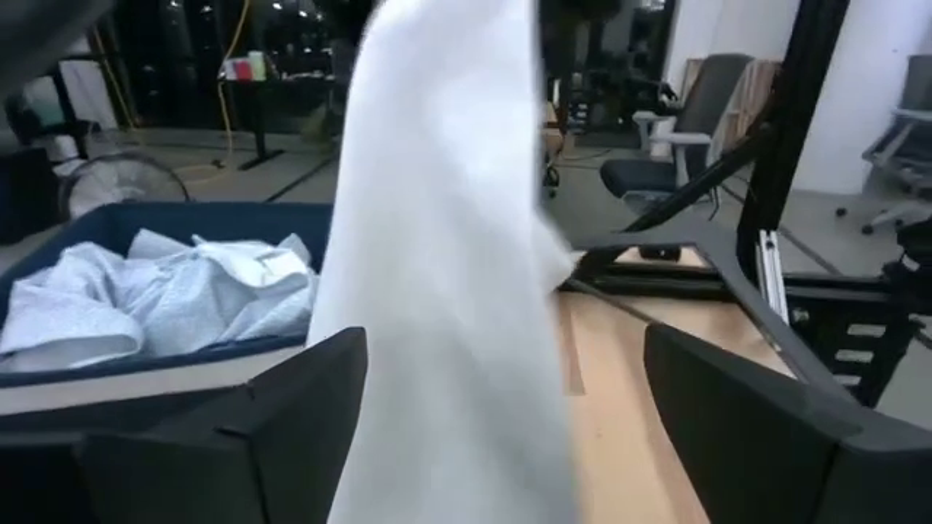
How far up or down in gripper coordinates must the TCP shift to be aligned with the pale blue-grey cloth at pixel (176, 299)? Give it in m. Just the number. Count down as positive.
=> 0.089
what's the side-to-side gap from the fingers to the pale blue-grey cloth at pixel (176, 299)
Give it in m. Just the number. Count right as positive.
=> -0.233
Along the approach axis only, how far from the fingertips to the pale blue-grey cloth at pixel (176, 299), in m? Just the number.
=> 0.229
